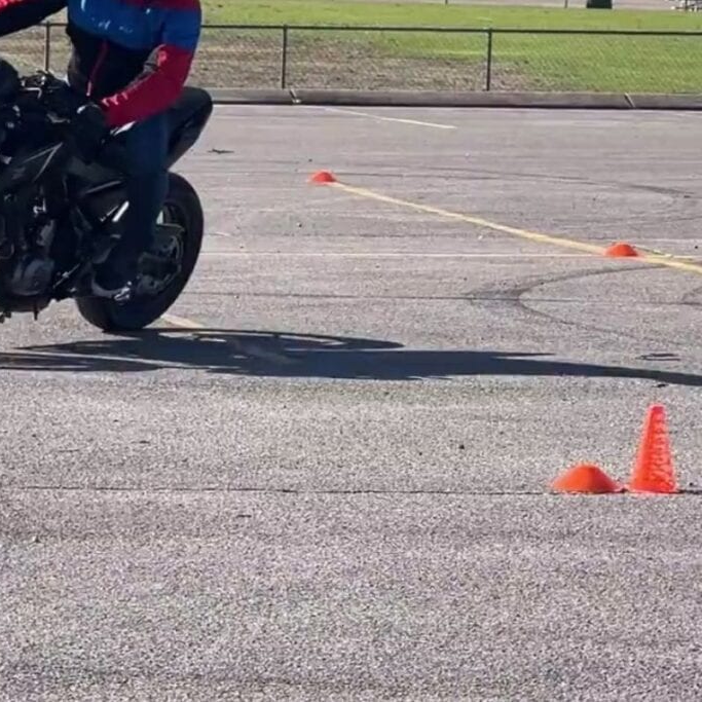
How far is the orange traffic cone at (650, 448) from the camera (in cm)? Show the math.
Endpoints: (652, 404), (652, 493)
Real size ≈ 30.3 cm
Size in pixels = 493 - 404 = 89 px
Focal length ≈ 3970 px
Depth = focal length × real size / size in pixels = 3970 × 30.3 / 89 = 1351.6 cm
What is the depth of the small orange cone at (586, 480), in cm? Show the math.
Endpoints: (552, 487), (621, 489)
Real size ≈ 23.4 cm
Size in pixels = √((621 - 552)² + (489 - 487)²) = 69 px
Depth = focal length × real size / size in pixels = 3970 × 23.4 / 69 = 1346.3 cm
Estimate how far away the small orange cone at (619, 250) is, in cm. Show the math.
Endpoints: (604, 253), (638, 253)
Real size ≈ 22.3 cm
Size in pixels = 638 - 604 = 34 px
Depth = focal length × real size / size in pixels = 3970 × 22.3 / 34 = 2603.9 cm
